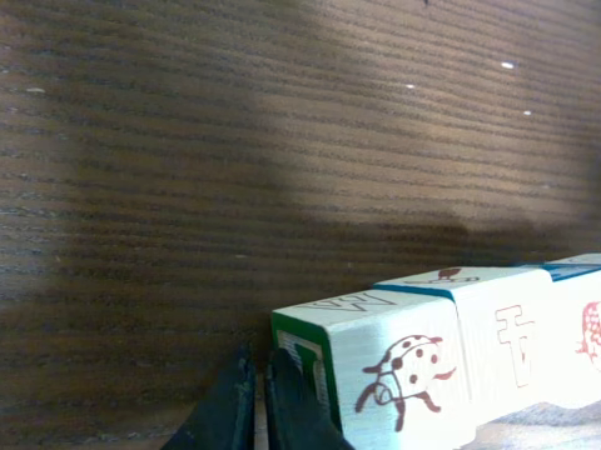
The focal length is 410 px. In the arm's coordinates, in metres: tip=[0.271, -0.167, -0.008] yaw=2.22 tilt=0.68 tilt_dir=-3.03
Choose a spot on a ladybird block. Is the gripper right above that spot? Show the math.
Ladybird block: pixel (371, 341)
Spot straight below the gripper: (254, 367)
Gap right in the picture ≈ 0.011 m
Gap up in the picture ≈ 0.010 m
Picture right, in the arm's axes = (cos(yaw), sin(yaw)) = (cos(2.22), sin(2.22)) = (-0.605, 0.797)
Picture up, in the arm's axes = (-sin(yaw), cos(yaw)) = (-0.797, -0.605)
Move = gap right × picture right + gap up × picture up = 0.011 × (-0.605, 0.797) + 0.010 × (-0.797, -0.605) = (-0.015, 0.003) m
Target = tip + move = (0.271, -0.167) + (-0.015, 0.003) = (0.256, -0.164) m
Length of the move = √((-0.015)² + 0.003²) = 0.015 m
Lined up (within 0.02 m)? 0.015 < 0.02, so yes
